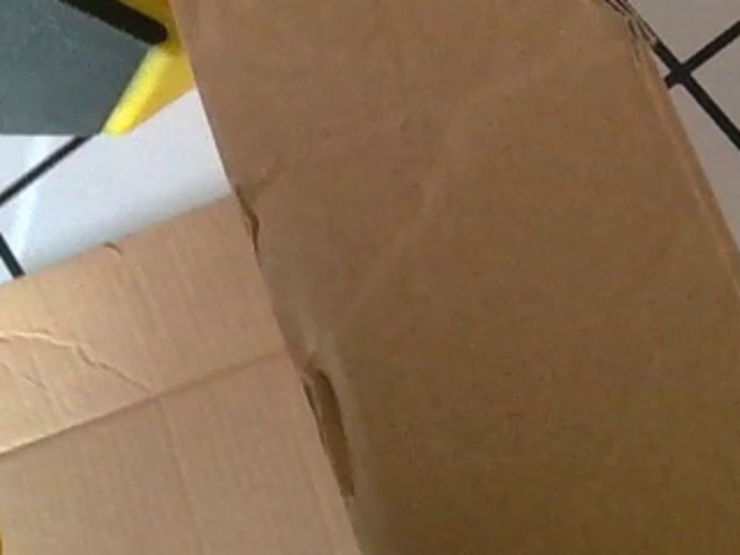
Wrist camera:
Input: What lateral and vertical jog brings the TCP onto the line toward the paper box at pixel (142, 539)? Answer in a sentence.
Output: It needs 8.3 cm to the left and 14.0 cm down.
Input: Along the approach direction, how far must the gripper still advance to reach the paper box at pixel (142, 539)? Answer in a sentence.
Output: That'd be 12.2 cm.
